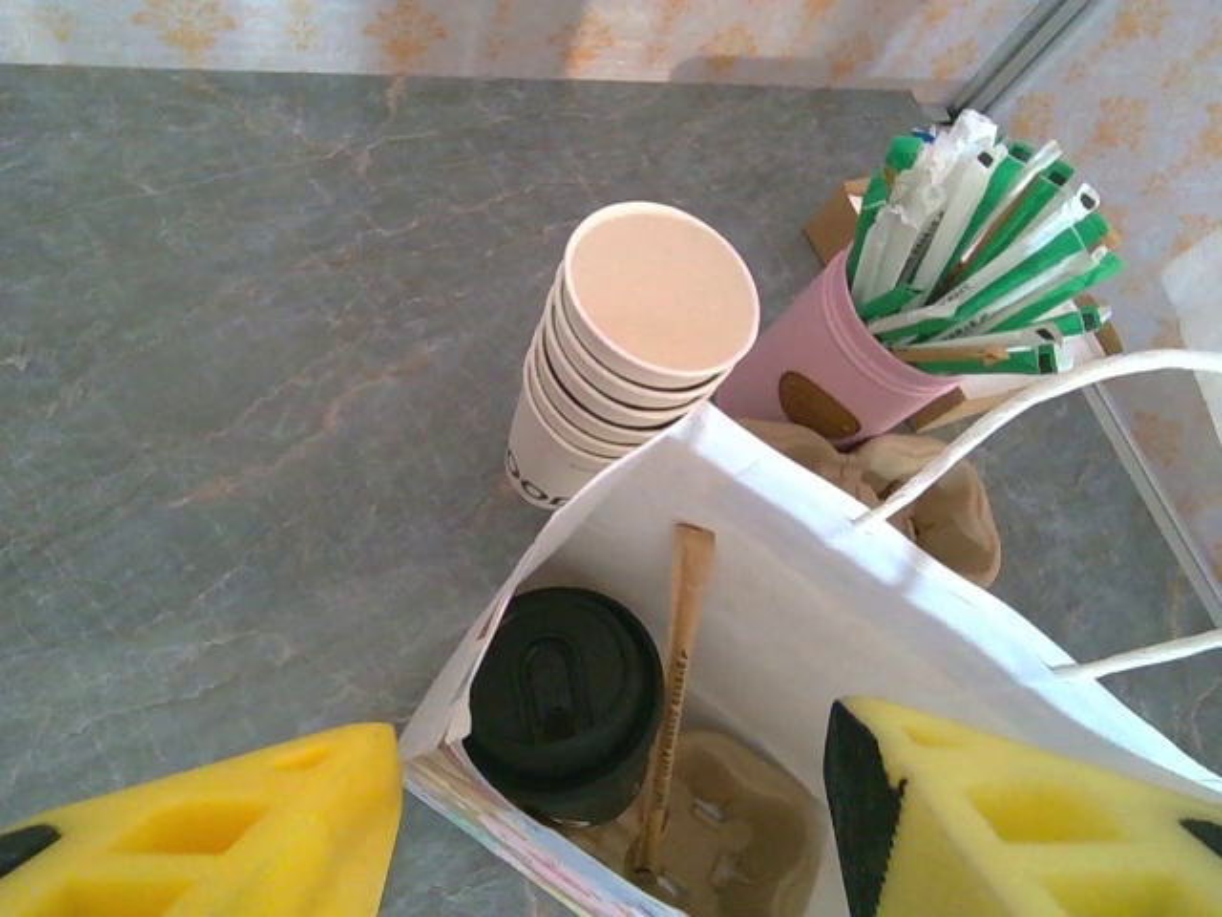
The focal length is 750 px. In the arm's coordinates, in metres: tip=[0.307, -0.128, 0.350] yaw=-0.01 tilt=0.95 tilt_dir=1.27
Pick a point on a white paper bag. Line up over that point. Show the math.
White paper bag: at (821, 593)
Going straight down, the gripper lands at: (375, 799)
Error right in the image ≈ 0.120 m
Error up in the image ≈ 0.059 m
Image right, in the arm's axes = (cos(yaw), sin(yaw)) = (cos(-0.01), sin(-0.01)) = (1.000, -0.010)
Image up, in the arm's axes = (-sin(yaw), cos(yaw)) = (0.010, 1.000)
Move = error right × image right + error up × image up = 0.120 × (1.000, -0.010) + 0.059 × (0.010, 1.000) = (0.121, 0.058) m
Target = tip + move = (0.307, -0.128) + (0.121, 0.058) = (0.428, -0.070) m
Length of the move = √(0.121² + 0.058²) = 0.134 m
Lined up before the move (within 0.02 m)? 0.134 ≥ 0.02, so no
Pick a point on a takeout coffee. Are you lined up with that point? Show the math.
Takeout coffee: at (568, 698)
Going straight down, the gripper lands at: (375, 799)
Error right in the image ≈ 0.057 m
Error up in the image ≈ 0.034 m
Image right, in the arm's axes = (cos(yaw), sin(yaw)) = (cos(-0.01), sin(-0.01)) = (1.000, -0.010)
Image up, in the arm's axes = (-sin(yaw), cos(yaw)) = (0.010, 1.000)
Move = error right × image right + error up × image up = 0.057 × (1.000, -0.010) + 0.034 × (0.010, 1.000) = (0.057, 0.033) m
Target = tip + move = (0.307, -0.128) + (0.057, 0.033) = (0.364, -0.095) m
Length of the move = √(0.057² + 0.033²) = 0.066 m
Lined up (within 0.02 m)? 0.066 ≥ 0.02, so no
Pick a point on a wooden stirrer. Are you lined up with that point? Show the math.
Wooden stirrer: at (673, 669)
Going straight down, the gripper lands at: (375, 799)
Error right in the image ≈ 0.101 m
Error up in the image ≈ 0.046 m
Image right, in the arm's axes = (cos(yaw), sin(yaw)) = (cos(-0.01), sin(-0.01)) = (1.000, -0.010)
Image up, in the arm's axes = (-sin(yaw), cos(yaw)) = (0.010, 1.000)
Move = error right × image right + error up × image up = 0.101 × (1.000, -0.010) + 0.046 × (0.010, 1.000) = (0.101, 0.045) m
Target = tip + move = (0.307, -0.128) + (0.101, 0.045) = (0.408, -0.083) m
Length of the move = √(0.101² + 0.045²) = 0.111 m
Lined up (within 0.02 m)? 0.111 ≥ 0.02, so no
